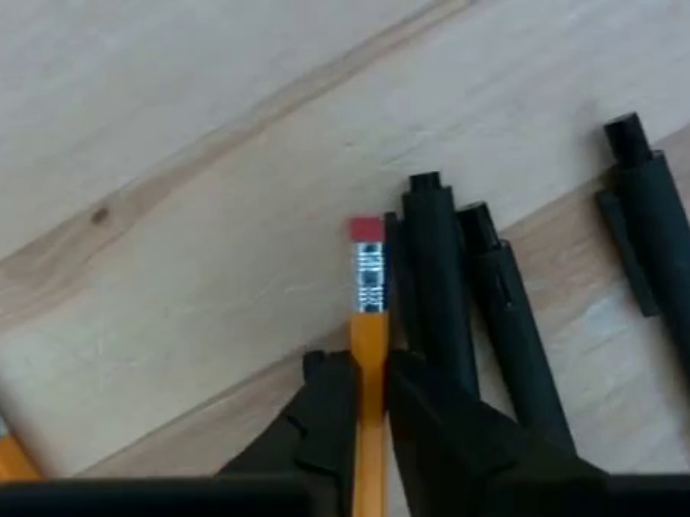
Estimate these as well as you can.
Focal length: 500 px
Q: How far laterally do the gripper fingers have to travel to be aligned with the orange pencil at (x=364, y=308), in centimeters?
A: About 0.2 cm to the left, I think.
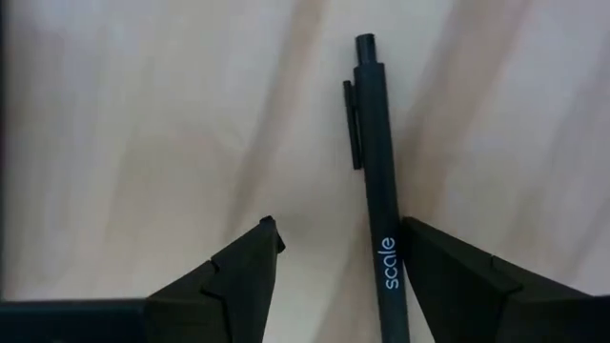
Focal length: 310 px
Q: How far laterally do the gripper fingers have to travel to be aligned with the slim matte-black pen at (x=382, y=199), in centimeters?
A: About 1.4 cm to the right, I think.
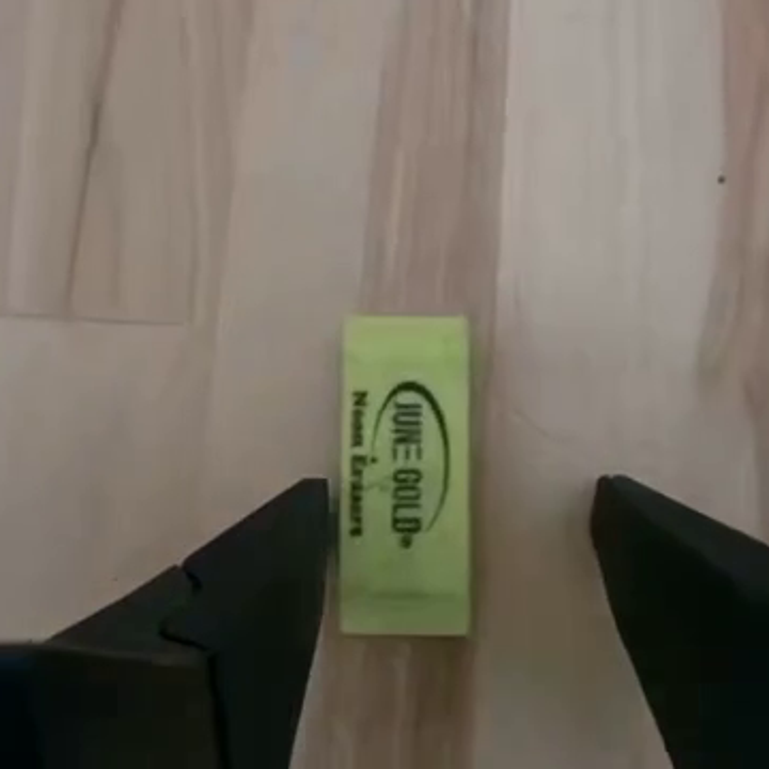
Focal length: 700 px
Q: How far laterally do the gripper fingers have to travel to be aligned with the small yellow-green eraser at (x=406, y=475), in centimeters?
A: About 0.9 cm to the left, I think.
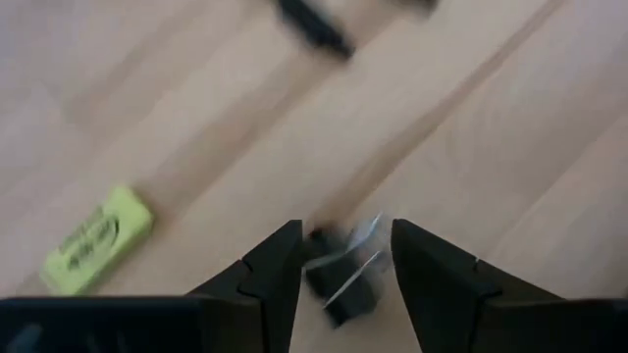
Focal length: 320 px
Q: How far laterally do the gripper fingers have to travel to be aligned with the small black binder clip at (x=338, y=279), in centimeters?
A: About 0.3 cm to the left, I think.
